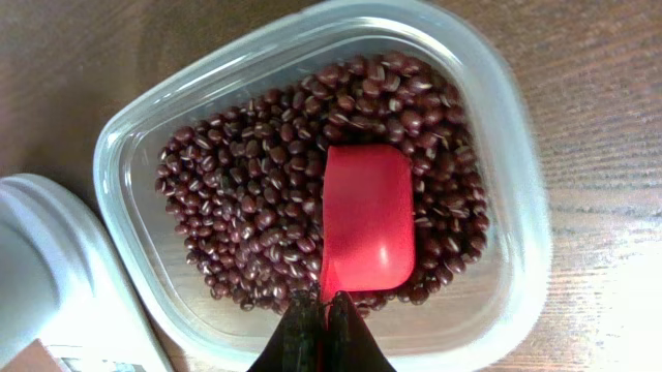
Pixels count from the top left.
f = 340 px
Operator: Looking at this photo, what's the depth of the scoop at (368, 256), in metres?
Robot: Maybe 0.107 m.
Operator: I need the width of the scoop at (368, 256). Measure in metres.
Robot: 0.029 m wide.
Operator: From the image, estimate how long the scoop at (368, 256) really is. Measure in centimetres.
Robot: It comes to about 4.9 cm.
